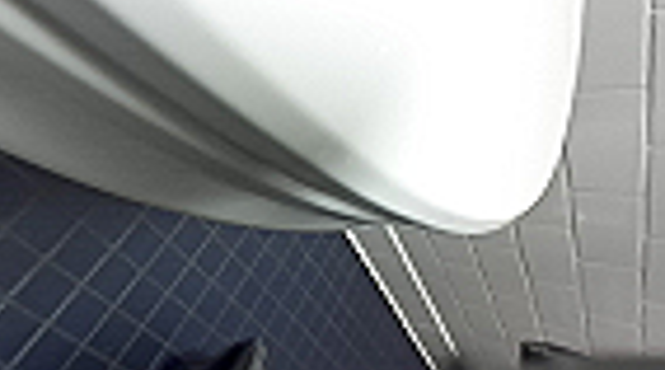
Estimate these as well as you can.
Is the spot at x=620, y=334 or the spot at x=662, y=105 the nearer one? Answer in JSON. Answer: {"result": "spot at x=662, y=105"}
What's the camera's distance to the spot at x=405, y=344 in mm? Answer in JSON. Answer: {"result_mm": 1148}
what is distance of the spot at x=208, y=320 to the camera
Measure in mm. Answer in JSON. Answer: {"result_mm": 627}
I'd like the distance from the camera to the spot at x=517, y=236. Measure in mm. Answer in JSON. Answer: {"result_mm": 686}
Tell me how far into the scene the spot at x=35, y=241 sits, measured from the camera. Measure in mm. Answer in JSON. Answer: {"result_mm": 442}
how far is the spot at x=405, y=344 from the spot at x=620, y=334 in real life
Measure in mm. Answer in JSON. Answer: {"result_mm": 531}
Say how far the spot at x=208, y=320 is from the spot at x=35, y=241. Measure in mm. Answer in JSON. Answer: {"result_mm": 271}
Quick one: depth of the spot at x=625, y=63 in mm? Answer in JSON. Answer: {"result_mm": 430}
